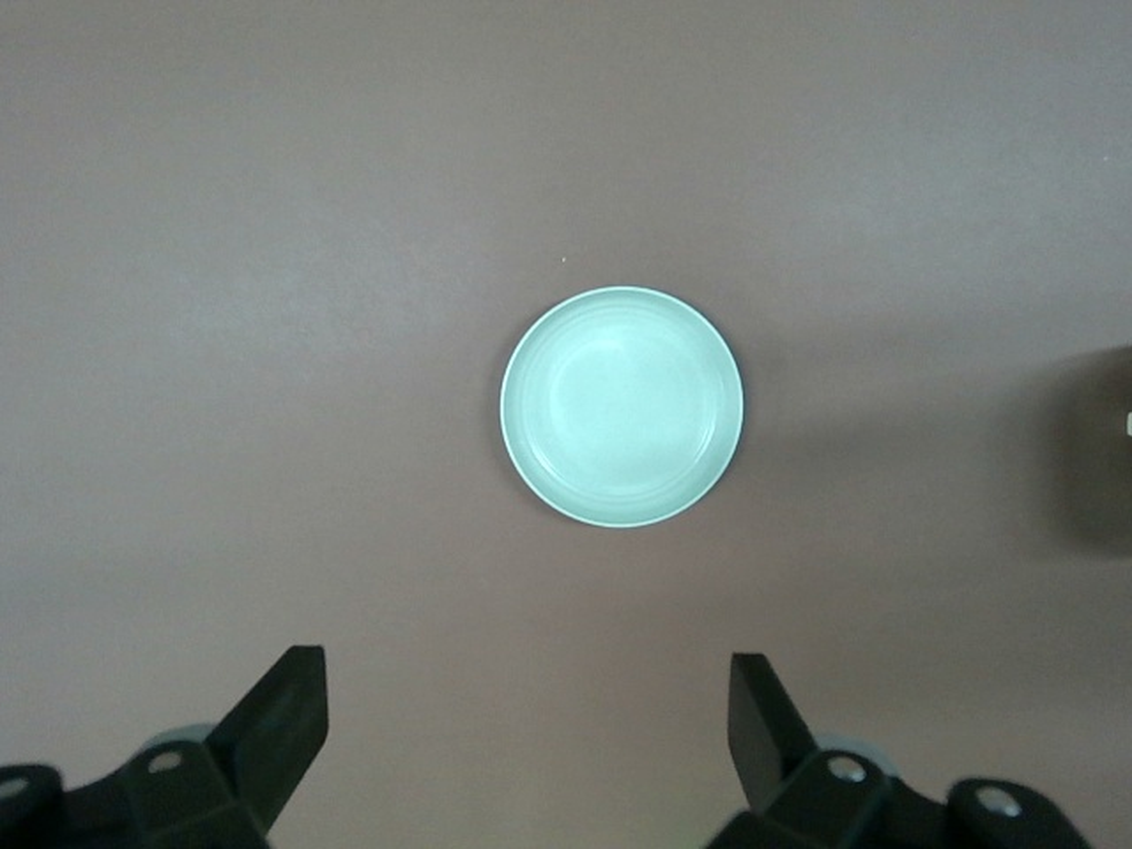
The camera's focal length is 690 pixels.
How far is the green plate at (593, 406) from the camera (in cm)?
52.9
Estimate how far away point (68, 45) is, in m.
0.518
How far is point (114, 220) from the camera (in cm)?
53.6
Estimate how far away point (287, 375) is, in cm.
54.6
